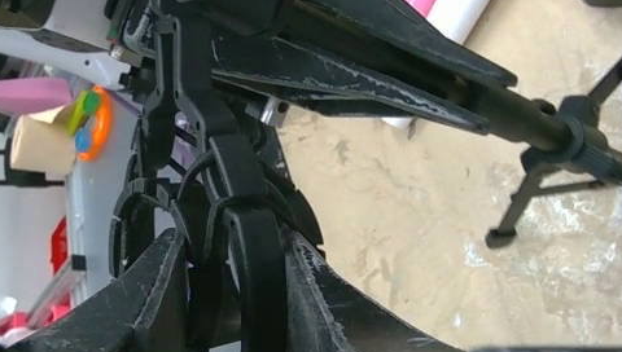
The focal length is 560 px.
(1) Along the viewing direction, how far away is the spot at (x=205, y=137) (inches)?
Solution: ~5.8 inches
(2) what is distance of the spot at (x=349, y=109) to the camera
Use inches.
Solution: ~9.0 inches
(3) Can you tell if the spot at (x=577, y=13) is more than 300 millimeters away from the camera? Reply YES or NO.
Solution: YES
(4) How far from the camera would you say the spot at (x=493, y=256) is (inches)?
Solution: ~15.6 inches
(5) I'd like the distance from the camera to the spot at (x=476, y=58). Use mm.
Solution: ~191 millimeters
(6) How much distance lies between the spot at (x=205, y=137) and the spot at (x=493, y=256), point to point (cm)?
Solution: ~29.7 centimeters
